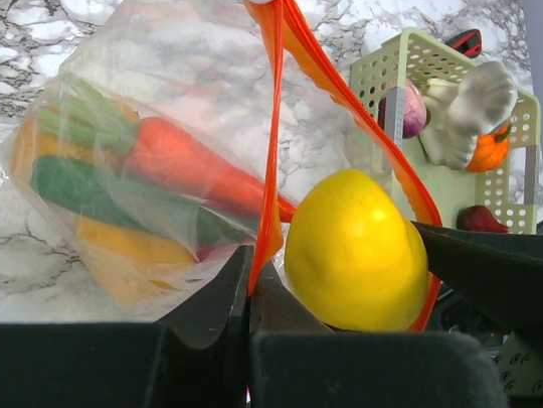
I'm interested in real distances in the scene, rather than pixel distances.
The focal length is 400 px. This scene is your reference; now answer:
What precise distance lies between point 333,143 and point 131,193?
26.0 cm

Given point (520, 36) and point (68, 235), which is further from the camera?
point (520, 36)

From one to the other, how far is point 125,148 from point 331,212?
0.15 m

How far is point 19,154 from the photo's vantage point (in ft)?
0.81

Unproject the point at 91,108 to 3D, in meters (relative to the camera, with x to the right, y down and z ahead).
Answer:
(-0.111, -0.059, 0.241)

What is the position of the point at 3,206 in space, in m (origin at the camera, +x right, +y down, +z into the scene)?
(-0.187, 0.001, 0.270)

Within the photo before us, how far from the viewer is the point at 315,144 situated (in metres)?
0.43

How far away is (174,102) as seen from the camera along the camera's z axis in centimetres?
34.0

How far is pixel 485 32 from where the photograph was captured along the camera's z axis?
0.62 metres

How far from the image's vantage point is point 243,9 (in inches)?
14.96

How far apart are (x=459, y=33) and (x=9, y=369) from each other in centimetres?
67.4

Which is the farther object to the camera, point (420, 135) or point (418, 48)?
point (420, 135)

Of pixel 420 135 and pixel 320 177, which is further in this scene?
pixel 420 135

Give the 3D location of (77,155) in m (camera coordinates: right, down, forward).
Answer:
(-0.116, -0.029, 0.235)

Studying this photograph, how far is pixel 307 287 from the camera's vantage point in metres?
0.14

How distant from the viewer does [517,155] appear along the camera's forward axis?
0.56m

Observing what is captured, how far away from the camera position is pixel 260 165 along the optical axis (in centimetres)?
38.5

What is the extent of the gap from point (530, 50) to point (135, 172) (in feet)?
2.53

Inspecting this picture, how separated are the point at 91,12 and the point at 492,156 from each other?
0.49m

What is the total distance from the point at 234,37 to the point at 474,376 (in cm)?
38.6

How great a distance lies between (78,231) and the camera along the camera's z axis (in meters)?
0.24

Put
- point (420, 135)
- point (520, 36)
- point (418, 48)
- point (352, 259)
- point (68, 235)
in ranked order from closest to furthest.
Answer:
1. point (352, 259)
2. point (68, 235)
3. point (418, 48)
4. point (420, 135)
5. point (520, 36)

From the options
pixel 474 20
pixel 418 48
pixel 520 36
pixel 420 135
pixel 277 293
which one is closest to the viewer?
pixel 277 293
